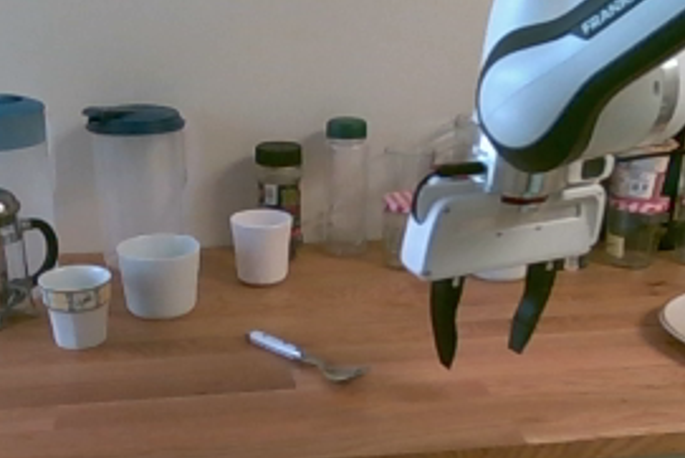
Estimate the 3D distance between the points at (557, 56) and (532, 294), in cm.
31.2
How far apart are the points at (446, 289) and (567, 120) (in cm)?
24.0
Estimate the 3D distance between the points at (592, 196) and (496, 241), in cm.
10.2
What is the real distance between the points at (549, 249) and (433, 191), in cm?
14.1
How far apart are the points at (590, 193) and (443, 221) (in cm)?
15.1
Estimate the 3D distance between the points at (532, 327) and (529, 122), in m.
0.304
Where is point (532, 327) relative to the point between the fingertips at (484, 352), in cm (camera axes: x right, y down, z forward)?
4.5, -2.4, -0.3
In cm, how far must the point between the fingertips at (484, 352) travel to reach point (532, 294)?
7.0
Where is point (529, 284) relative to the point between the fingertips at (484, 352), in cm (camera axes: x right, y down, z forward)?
4.0, -6.3, -1.4
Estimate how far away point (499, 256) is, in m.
0.886
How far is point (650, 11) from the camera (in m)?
0.620
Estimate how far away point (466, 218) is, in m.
0.853
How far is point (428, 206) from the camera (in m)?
0.839
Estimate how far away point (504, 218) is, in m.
0.872
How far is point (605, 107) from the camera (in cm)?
67.9
